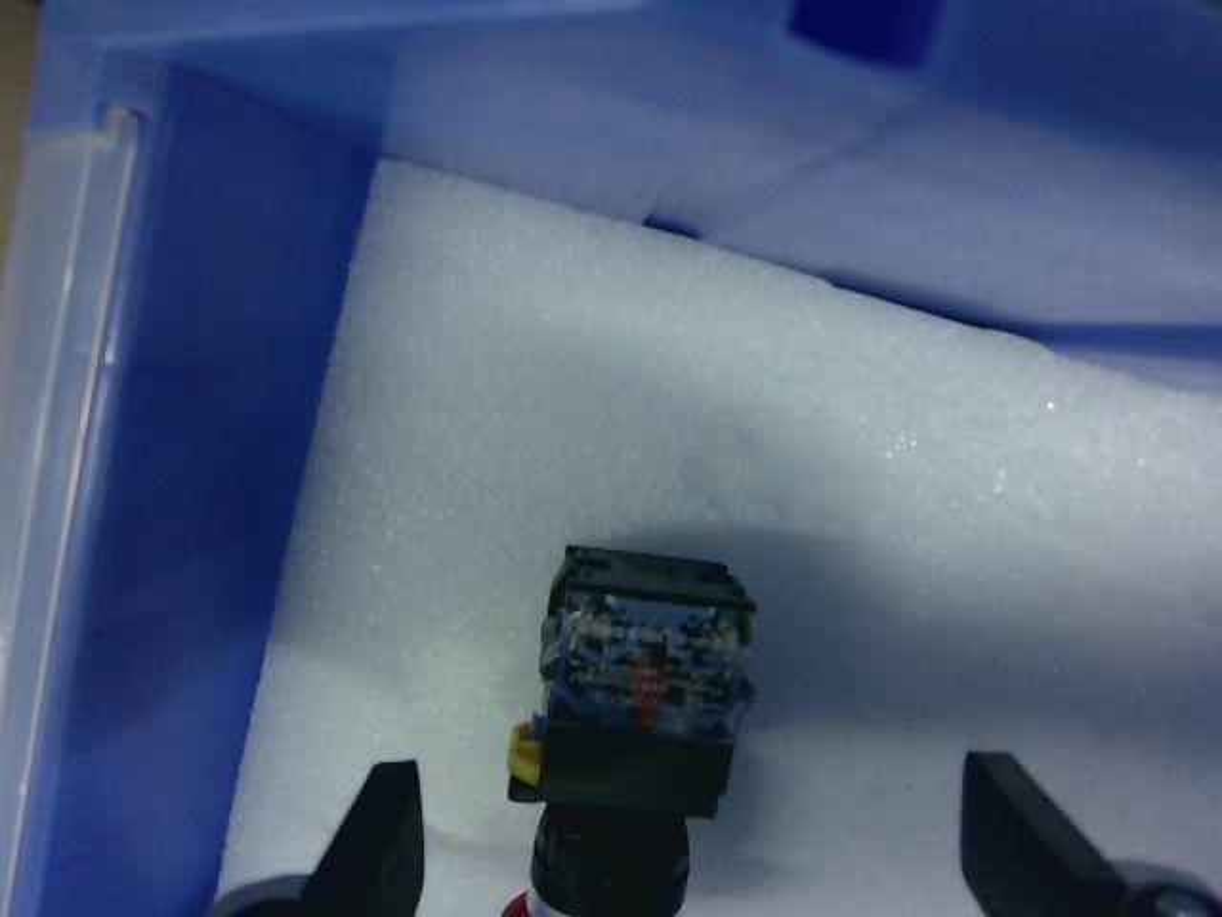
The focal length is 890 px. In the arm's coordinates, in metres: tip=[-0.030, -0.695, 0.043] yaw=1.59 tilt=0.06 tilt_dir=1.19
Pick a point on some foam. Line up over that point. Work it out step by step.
Foam: at (965, 520)
Where the gripper would land: (684, 779)
Gap right in the picture ≈ 0.060 m
Gap up in the picture ≈ 0.041 m
Picture right, in the arm's axes = (cos(yaw), sin(yaw)) = (cos(1.59), sin(1.59)) = (-0.019, 1.000)
Picture up, in the arm's axes = (-sin(yaw), cos(yaw)) = (-1.000, -0.019)
Move = gap right × picture right + gap up × picture up = 0.060 × (-0.019, 1.000) + 0.041 × (-1.000, -0.019) = (-0.042, 0.059) m
New position = tip + move = (-0.030, -0.695) + (-0.042, 0.059) = (-0.072, -0.636) m
Distance to move = √((-0.042)² + 0.059²) = 0.072 m
Lined up before moving (within 0.02 m)? 0.072 ≥ 0.02, so no
